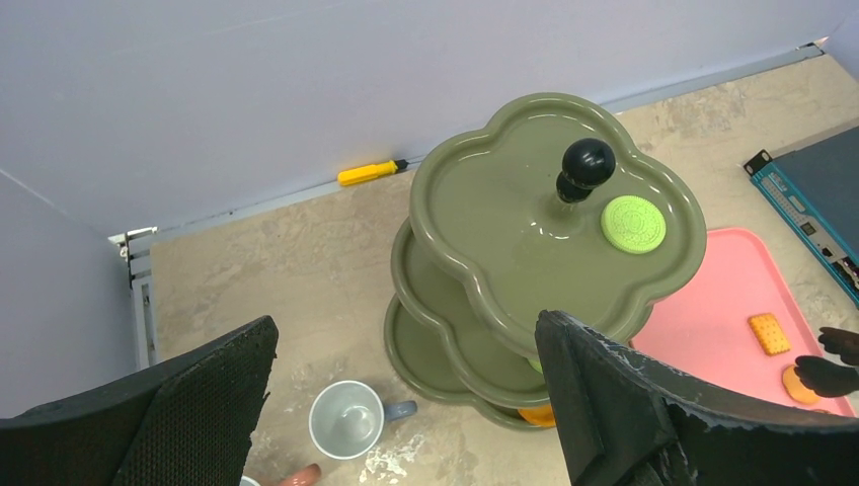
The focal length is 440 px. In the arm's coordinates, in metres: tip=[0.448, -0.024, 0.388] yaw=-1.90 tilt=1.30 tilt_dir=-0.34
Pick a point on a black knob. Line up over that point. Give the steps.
Black knob: pixel (589, 164)
Spot straight below the gripper: (422, 422)
Gap right in the picture ≈ 0.095 m
Gap up in the picture ≈ 0.106 m
Picture right, in the arm's axes = (cos(yaw), sin(yaw)) = (cos(-1.90), sin(-1.90)) = (-0.323, -0.946)
Picture up, in the arm's axes = (-sin(yaw), cos(yaw)) = (0.946, -0.323)
Move = gap right * picture right + gap up * picture up = 0.095 * (-0.323, -0.946) + 0.106 * (0.946, -0.323) = (0.070, -0.124) m
Goal = tip + move = (0.448, -0.024) + (0.070, -0.124) = (0.518, -0.148) m
Length of the move = sqrt(0.070^2 + (-0.124)^2) = 0.142 m
Lined up before moving (within 0.02 m)? 0.142 >= 0.02, so no
